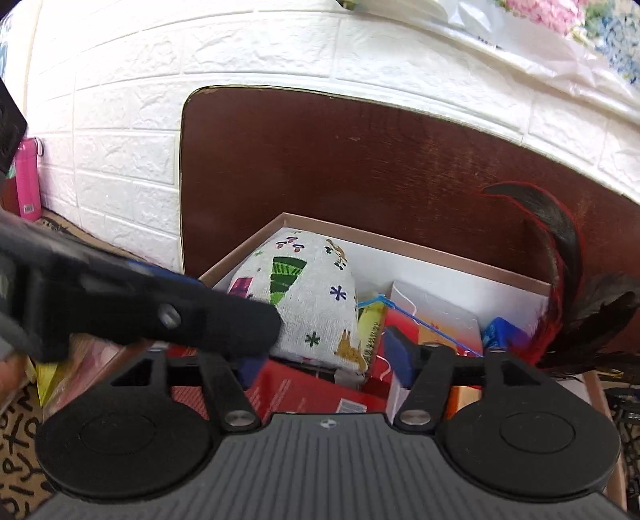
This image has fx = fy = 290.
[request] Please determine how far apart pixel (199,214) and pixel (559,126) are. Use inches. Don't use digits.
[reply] Seventeen inches.
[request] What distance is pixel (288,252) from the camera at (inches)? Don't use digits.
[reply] Nine inches.
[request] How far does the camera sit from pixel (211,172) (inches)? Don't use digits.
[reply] Thirteen inches.
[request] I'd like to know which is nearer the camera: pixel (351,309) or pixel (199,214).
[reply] Pixel (351,309).
